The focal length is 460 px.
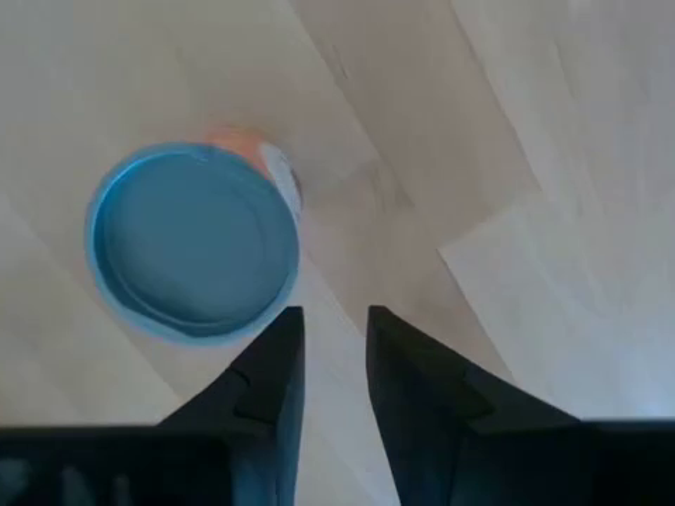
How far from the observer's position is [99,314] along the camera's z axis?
0.676 ft

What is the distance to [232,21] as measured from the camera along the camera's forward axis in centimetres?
16.7

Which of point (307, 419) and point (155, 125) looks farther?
point (307, 419)

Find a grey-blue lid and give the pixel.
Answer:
(194,241)

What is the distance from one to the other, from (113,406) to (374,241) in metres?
0.158

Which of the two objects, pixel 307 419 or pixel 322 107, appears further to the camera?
pixel 307 419

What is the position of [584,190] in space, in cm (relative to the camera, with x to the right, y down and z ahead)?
(9.9, -2.5, 19.3)

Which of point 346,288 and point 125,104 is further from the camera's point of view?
point 346,288

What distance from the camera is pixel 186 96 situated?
175mm

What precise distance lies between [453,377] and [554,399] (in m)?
0.185

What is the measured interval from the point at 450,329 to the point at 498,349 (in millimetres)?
25

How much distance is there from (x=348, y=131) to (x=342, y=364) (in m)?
0.108

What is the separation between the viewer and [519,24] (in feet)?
0.560

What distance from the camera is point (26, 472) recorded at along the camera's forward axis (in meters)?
0.032

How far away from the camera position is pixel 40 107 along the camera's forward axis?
0.175 meters

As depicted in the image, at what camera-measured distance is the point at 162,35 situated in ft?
0.550

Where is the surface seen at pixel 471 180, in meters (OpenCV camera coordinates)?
(0.054, -0.029, 0.190)

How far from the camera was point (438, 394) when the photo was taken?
0.232 feet
